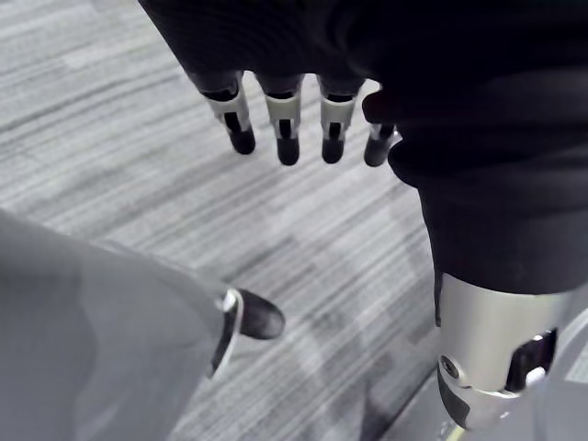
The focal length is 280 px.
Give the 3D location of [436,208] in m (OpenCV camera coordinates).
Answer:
(0.048, -0.007, 0.099)

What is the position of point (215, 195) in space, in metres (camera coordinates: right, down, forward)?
(-0.173, -0.065, 0.549)

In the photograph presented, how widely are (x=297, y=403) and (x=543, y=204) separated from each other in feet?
1.65

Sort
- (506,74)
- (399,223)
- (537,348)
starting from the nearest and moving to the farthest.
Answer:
1. (506,74)
2. (537,348)
3. (399,223)

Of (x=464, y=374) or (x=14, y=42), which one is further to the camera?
(x=14, y=42)

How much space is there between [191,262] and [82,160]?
280 mm

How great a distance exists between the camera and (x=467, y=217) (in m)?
0.09

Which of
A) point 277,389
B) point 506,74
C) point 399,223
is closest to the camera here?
point 506,74

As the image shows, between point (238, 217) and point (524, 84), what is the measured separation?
51.2 cm

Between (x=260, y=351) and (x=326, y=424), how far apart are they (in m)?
0.16

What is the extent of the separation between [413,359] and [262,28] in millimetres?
598

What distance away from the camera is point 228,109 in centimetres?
12.6

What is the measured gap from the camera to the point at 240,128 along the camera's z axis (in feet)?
0.49

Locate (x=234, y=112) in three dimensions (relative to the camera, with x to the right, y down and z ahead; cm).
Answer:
(-3.2, -5.5, 13.1)

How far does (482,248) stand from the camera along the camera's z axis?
9.6cm

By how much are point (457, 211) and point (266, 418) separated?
0.49 m

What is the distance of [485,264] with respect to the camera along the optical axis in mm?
98

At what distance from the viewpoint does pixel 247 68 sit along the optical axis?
0.08m

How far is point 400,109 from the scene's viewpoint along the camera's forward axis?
83 millimetres

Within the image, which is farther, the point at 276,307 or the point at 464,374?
the point at 276,307

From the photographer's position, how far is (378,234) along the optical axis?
0.60 metres

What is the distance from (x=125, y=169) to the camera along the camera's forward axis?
0.53 meters

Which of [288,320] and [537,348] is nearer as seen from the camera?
[537,348]
